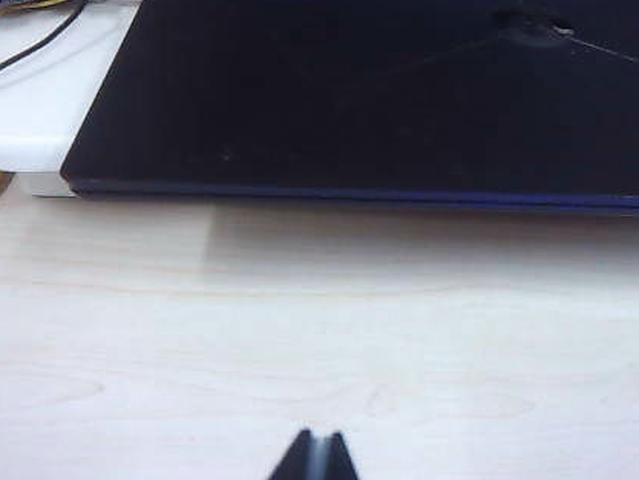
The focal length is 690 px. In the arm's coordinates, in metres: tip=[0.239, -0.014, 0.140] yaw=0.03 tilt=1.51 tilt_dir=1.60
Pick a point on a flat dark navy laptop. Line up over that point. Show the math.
Flat dark navy laptop: at (468, 71)
Going straight down, the gripper lands: below the picture
Offset right in the picture ≈ 0.042 m
Offset up in the picture ≈ 0.208 m
Picture right, in the arm's axes = (cos(yaw), sin(yaw)) = (cos(0.03), sin(0.03)) = (1.000, 0.030)
Picture up, in the arm's axes = (-sin(yaw), cos(yaw)) = (-0.030, 1.000)
Move = offset right × picture right + offset up × picture up = 0.042 × (1.000, 0.030) + 0.208 × (-0.030, 1.000) = (0.036, 0.209) m
Target = tip + move = (0.239, -0.014) + (0.036, 0.209) = (0.275, 0.195) m
Length of the move = √(0.036² + 0.209²) = 0.212 m
Lined up to begin with (within 0.02 m)? 0.212 ≥ 0.02, so no
